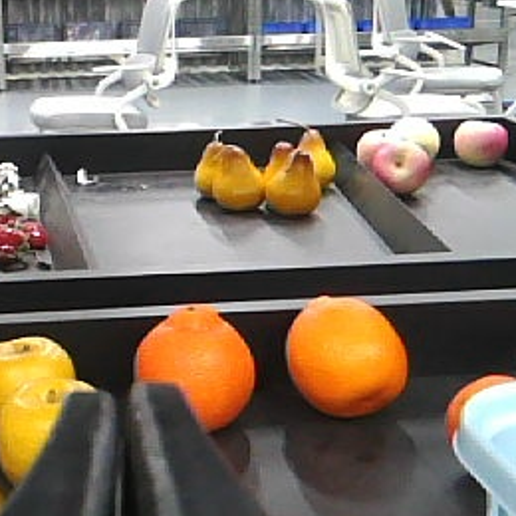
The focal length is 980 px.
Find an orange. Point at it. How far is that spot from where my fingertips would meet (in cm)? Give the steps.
Where the fingertips would meet: pixel (122, 454), depth ≈ 12.0 cm
Orange: pixel (193, 350), depth ≈ 72.9 cm
Ahead = object depth - fingertip depth = 72.9 - 12.0 = 60.9 cm
Right of the fingertips ≈ 5.4 cm
Down from the fingertips ≈ 7.4 cm
Straight-line distance = √(ahead² + right² + down²) = √(60.9² + 5.4² + 7.4²) = 61.6 cm
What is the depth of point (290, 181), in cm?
129.8
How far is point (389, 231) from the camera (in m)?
1.232
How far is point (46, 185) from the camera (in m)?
1.387
